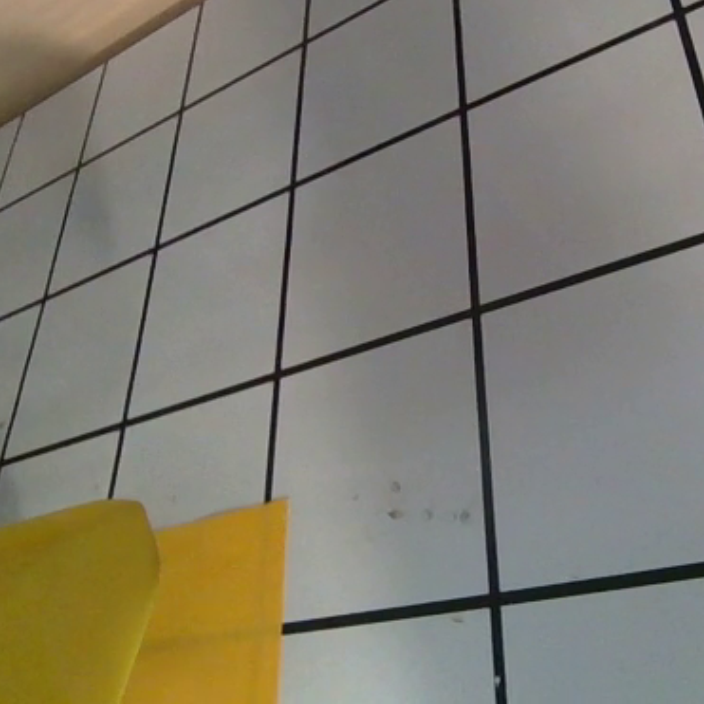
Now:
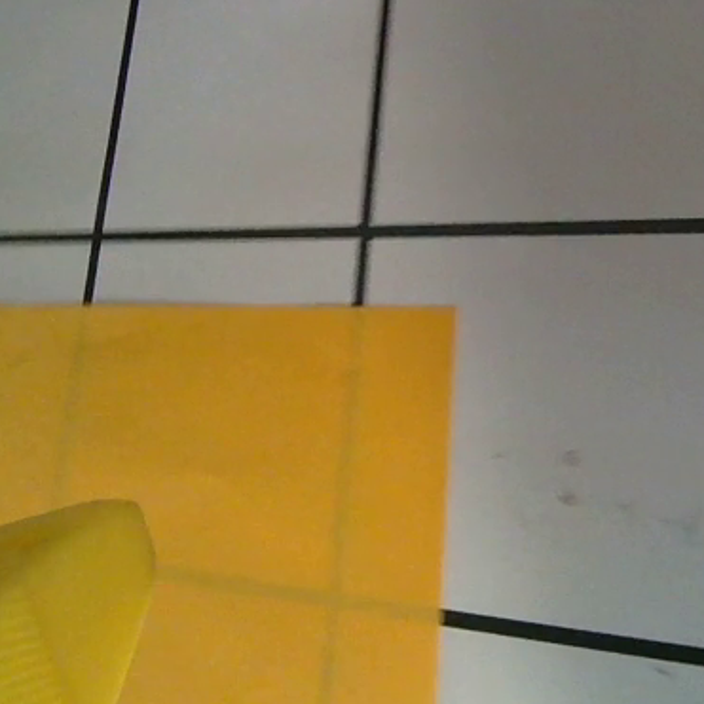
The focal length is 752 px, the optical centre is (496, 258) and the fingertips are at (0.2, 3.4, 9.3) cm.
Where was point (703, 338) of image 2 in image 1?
[466, 385]
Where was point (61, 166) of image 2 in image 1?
[105, 385]
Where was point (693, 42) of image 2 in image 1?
[453, 209]
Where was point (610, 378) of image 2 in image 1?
[416, 427]
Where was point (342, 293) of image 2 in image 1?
[265, 419]
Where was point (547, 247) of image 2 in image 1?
[379, 354]
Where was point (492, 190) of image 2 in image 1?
[347, 328]
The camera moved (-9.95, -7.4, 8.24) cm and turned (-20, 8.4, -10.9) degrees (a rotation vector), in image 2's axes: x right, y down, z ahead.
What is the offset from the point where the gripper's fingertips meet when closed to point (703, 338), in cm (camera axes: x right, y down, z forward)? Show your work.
Match in image 1: (466, 385)
Lens distortion: small
Without the rotation = (466, 385) rotated by (20, -8.4, 10.9) degrees = (355, 102)
Shift in x = 355 - 703 = -348 px
Pixels from centre = 355 - 496 = -141 px
Depth = (focal length * move right - pixels from centre * move ahead) / shift = (752 * (-9.95) - (-141) * 8.24) / (-348) = (-7482.4 - (-1161.84)) / (-348) = -6320.56 / (-348) = 18.2 cm
Right of the camera = (x - centre x) * depth / focal length = (703 - 496) * 18.2 / 752 = 5.0 cm
Down from the camera = (y - centre y) * depth / focal length = (338 - 258) * 18.2 / 752 = 1.9 cm
From the fingertips = (right, down, depth) - fingertips = (5.0, 1.9, 18.2) - (0.2, 3.4, 9.3) = (4.8, -1.5, 8.9) cm
If I closed now, would that point be between the fingertips? no
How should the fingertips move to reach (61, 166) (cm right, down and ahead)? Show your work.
Match in image 1: (105, 385)
Lens distortion: small
Without the rotation = (105, 385) rotated by (20, -8.4, 10.9) degrees = (-51, 23)
Shift in y = 23 - 166 = -143 px
Pixels from centre = 23 - 258 = -235 px
Depth = (focal length * move down - pixels from centre * move ahead) / shift = (752 * (-7.4) - (-235) * 8.24) / (-143) = (-5564.8 - (-1936.4)) / (-143) = -3628.4 / (-143) = 25.4 cm
Right of the camera ~ -14.9 cm
Down from the camera ~ -3.1 cm
From the fingertips = (right, down, depth) - fingertips = (-14.9, -3.1, 25.4) - (0.2, 3.4, 9.3) = (-15.1, -6.5, 16.1) cm
If I closed now, would that point be between the fingertips? no
